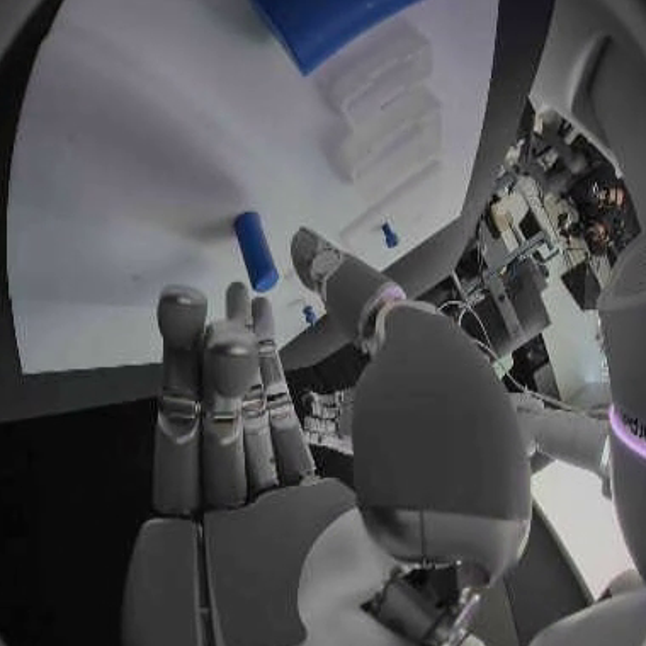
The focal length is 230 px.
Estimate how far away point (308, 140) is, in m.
0.110
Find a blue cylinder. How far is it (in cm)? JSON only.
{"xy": [262, 272], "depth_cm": 12.3}
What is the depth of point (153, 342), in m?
0.190
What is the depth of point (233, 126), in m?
0.084
